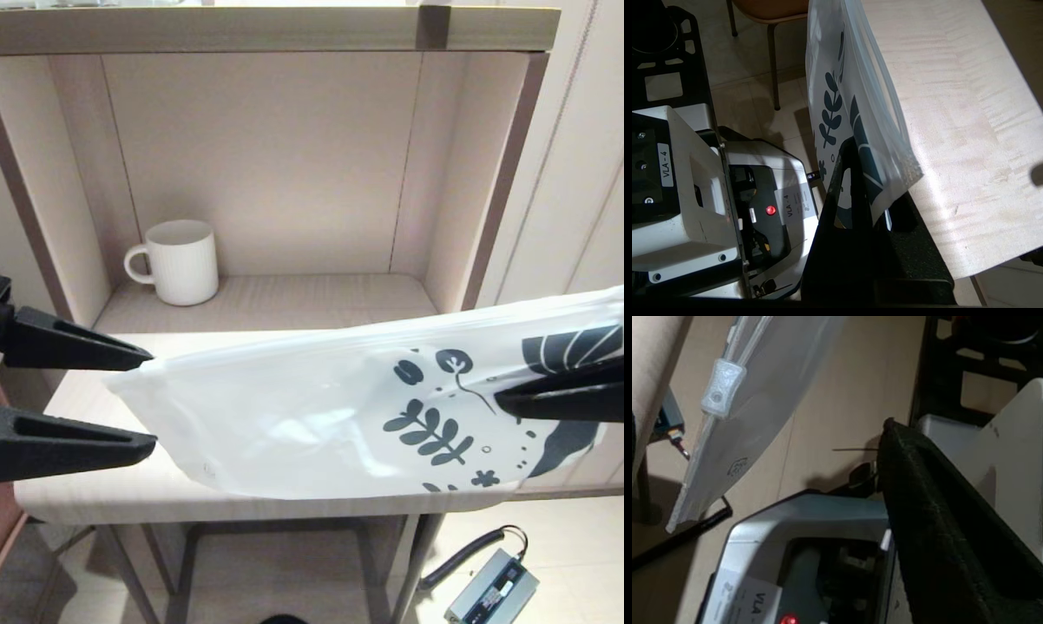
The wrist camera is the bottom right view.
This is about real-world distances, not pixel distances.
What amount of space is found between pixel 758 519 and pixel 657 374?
0.508 m

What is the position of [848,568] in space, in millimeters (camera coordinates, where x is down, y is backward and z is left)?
(151, -840, -13)

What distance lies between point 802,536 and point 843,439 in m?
0.463

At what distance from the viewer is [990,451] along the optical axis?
37.5 cm

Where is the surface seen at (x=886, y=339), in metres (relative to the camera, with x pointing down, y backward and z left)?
(-0.340, -1.411, -0.119)

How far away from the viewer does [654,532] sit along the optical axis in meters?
0.997

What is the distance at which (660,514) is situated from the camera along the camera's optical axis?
1.014 metres

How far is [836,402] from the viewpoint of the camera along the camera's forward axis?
1284 millimetres

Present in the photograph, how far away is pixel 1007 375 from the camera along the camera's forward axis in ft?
2.123

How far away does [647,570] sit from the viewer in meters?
0.969

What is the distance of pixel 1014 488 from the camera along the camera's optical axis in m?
0.324

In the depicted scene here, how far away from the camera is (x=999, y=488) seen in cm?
34.1

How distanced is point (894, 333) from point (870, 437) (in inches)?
12.88

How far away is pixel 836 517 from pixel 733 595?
0.204 metres

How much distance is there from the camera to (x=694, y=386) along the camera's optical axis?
1176 millimetres

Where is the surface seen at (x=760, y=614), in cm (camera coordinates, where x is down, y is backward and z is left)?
(20.9, -76.3, 11.2)

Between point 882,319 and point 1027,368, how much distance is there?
0.839 meters
